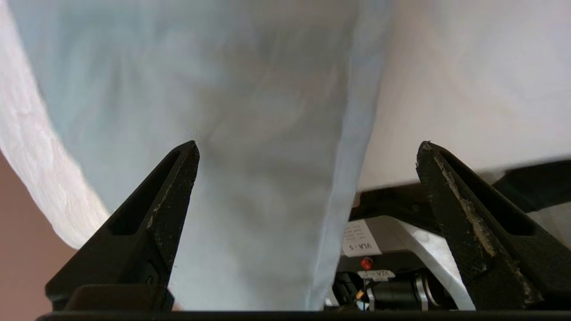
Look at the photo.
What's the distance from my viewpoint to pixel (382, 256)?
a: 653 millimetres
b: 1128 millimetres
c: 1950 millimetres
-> a
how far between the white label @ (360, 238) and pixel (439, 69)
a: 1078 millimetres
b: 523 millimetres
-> b
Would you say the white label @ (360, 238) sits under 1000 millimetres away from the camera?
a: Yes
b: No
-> a
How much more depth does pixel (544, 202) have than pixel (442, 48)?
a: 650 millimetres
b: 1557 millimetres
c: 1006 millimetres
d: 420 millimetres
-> d
